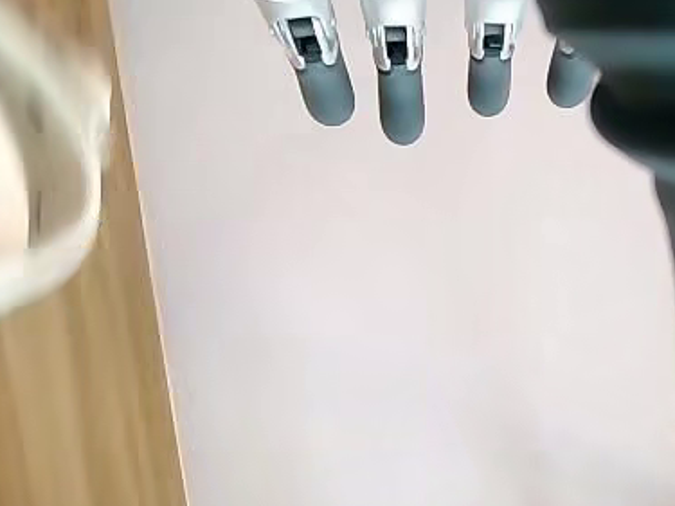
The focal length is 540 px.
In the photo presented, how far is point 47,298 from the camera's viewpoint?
0.868 feet

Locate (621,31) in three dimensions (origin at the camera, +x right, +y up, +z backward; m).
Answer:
(0.024, 0.019, -0.042)

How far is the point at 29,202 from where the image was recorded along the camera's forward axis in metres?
0.242

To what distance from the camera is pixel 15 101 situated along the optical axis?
9.39 inches

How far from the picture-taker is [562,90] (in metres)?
0.140

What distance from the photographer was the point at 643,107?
48 mm

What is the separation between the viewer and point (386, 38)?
129 millimetres

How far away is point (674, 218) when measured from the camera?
56 millimetres

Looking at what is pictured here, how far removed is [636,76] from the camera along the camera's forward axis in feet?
0.148

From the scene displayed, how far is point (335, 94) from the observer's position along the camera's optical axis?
157 mm
